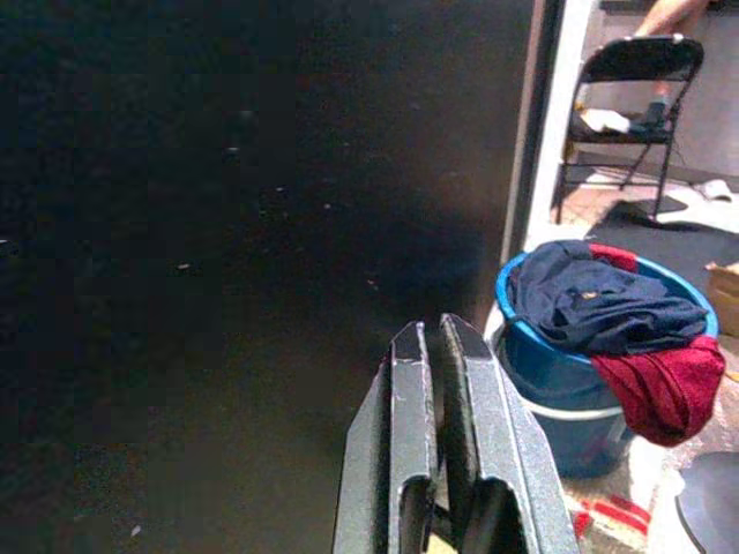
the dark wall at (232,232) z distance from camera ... 338mm
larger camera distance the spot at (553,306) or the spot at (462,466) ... the spot at (553,306)
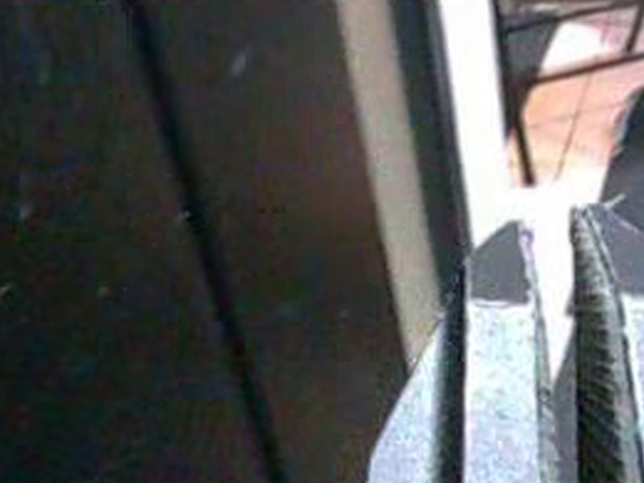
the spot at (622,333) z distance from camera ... 83mm
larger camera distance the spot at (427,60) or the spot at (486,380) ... the spot at (427,60)
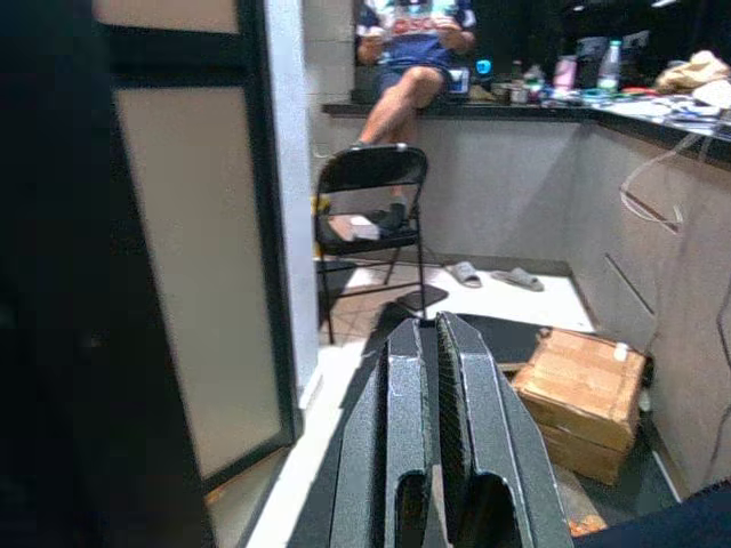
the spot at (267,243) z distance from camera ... 1063mm
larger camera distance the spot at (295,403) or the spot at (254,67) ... the spot at (295,403)
